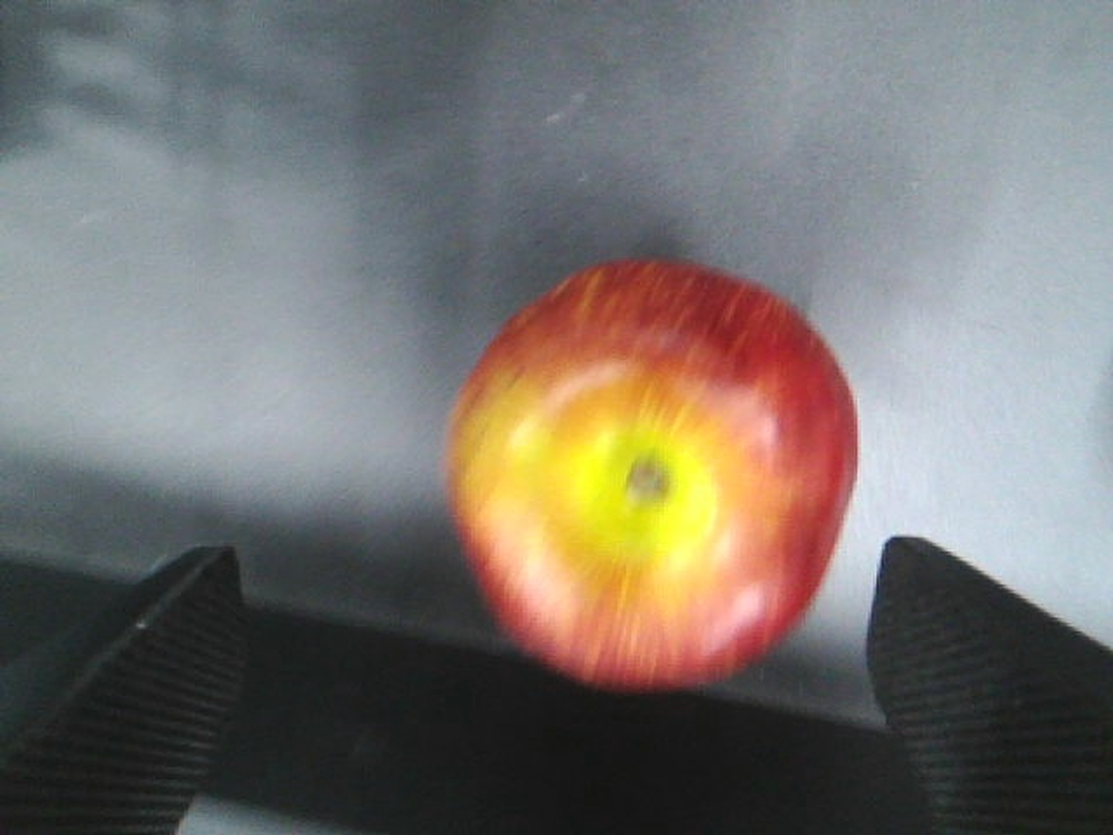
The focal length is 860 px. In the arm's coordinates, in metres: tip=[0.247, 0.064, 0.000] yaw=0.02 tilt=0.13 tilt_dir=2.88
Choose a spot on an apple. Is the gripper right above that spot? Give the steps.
Apple: at (653, 475)
Going straight down, the gripper lands at: (571, 546)
Gap right in the image ≈ 0.012 m
Gap up in the image ≈ 0.013 m
Image right, in the arm's axes = (cos(yaw), sin(yaw)) = (cos(0.02), sin(0.02)) = (1.000, 0.020)
Image up, in the arm's axes = (-sin(yaw), cos(yaw)) = (-0.020, 1.000)
Move = gap right · image right + gap up · image up = 0.012 · (1.000, 0.020) + 0.013 · (-0.020, 1.000) = (0.012, 0.013) m
Goal = tip + move = (0.247, 0.064) + (0.012, 0.013) = (0.259, 0.077) m
Distance to move = √(0.012² + 0.013²) = 0.018 m
Lined up (within 0.02 m)? 0.018 < 0.02, so yes
